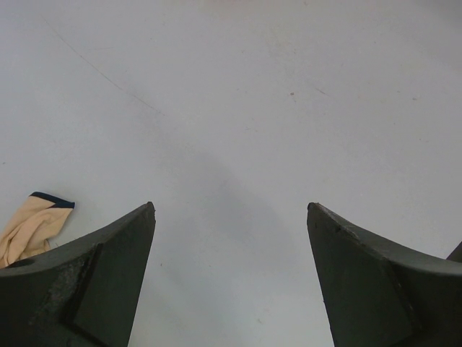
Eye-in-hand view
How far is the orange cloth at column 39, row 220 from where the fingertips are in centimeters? About 26.8 centimeters.
